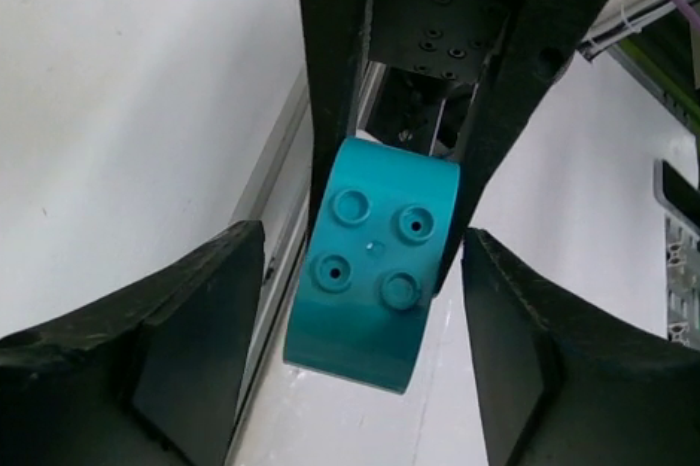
how much left or right till im lined up with the teal-blue lego at pixel [380, 231]
Tell me briefly.
=> 0.6 cm to the right.
Range to the teal-blue lego at pixel [380, 231]? Tell me briefly.
=> Approximately 14.4 cm.
